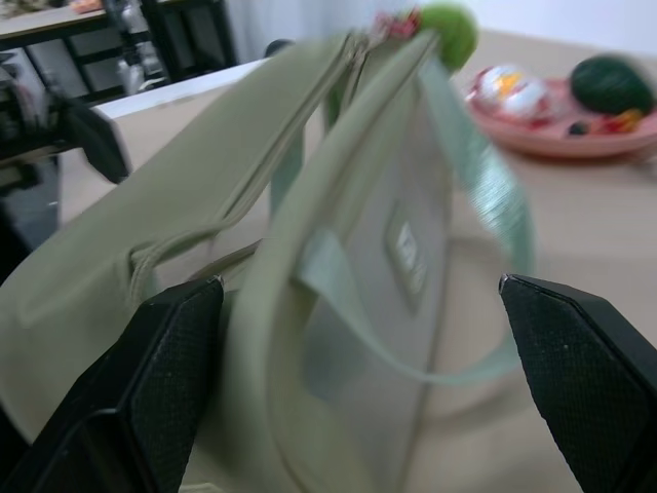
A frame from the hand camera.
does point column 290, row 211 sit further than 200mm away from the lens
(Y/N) N.
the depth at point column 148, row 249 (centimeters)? 10.3cm.
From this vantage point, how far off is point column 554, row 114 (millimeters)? 435mm.
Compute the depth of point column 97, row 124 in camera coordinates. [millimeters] 229mm.
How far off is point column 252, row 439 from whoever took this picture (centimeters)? 7.6cm.
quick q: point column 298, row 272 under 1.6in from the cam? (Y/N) N.
